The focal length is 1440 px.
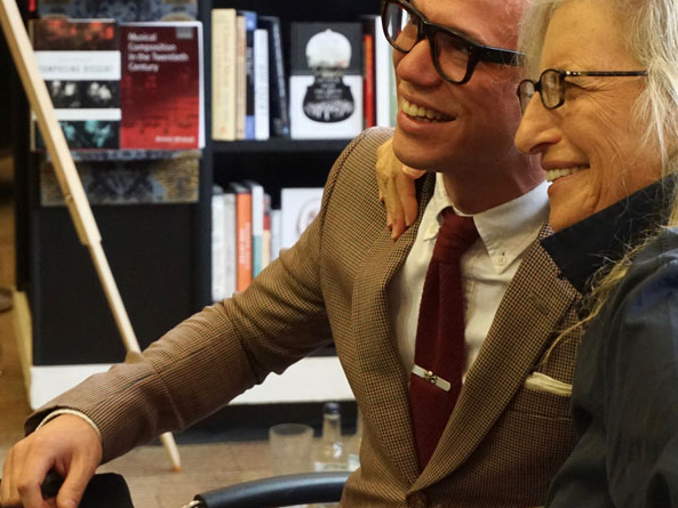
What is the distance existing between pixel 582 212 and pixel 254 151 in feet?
8.36

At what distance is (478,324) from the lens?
156cm

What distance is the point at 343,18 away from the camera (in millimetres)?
3874

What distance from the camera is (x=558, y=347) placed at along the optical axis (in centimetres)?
144

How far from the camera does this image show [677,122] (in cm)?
109

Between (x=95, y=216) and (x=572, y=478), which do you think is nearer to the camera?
(x=572, y=478)

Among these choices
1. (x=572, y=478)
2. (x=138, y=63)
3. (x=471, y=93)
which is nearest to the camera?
(x=572, y=478)

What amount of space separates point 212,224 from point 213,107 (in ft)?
0.96

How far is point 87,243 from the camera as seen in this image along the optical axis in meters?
3.11

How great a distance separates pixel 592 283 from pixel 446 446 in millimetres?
389

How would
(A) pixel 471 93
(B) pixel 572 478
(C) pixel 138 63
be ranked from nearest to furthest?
1. (B) pixel 572 478
2. (A) pixel 471 93
3. (C) pixel 138 63

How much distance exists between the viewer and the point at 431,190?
1.67 m

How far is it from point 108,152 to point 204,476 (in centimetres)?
81

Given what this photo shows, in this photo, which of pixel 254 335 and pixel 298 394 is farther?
pixel 298 394

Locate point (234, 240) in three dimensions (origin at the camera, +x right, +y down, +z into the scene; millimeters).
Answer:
(-262, -35, 3650)

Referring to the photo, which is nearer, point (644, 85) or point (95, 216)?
point (644, 85)

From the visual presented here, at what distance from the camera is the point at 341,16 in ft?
12.7

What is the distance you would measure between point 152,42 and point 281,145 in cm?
41

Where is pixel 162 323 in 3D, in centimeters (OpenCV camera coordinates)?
(-44, 17, 364)

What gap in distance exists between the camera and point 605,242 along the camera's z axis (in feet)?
3.70

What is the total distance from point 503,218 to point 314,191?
81.9 inches

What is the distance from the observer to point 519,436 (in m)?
1.45

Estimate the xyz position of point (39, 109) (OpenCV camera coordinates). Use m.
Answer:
(-0.63, -0.31, 3.07)
